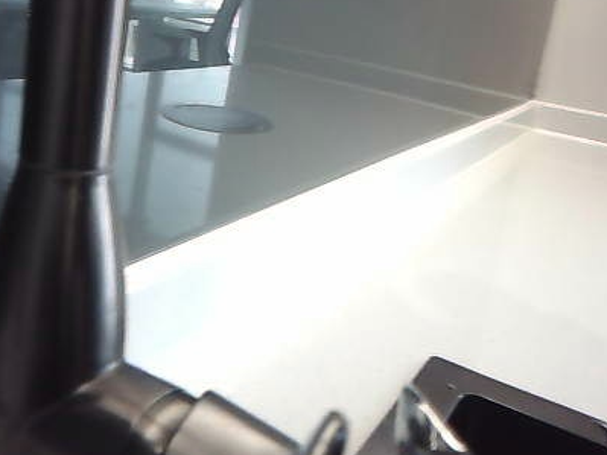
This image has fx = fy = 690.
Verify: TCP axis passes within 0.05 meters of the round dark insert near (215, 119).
nope
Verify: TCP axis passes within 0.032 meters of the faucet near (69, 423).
nope
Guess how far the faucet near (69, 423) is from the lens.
0.173 meters
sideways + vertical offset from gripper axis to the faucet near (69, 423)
0.034 meters to the left, 0.067 meters down
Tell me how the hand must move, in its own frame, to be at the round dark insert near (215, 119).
0.007 meters to the left, 0.102 meters down, 0.283 meters forward
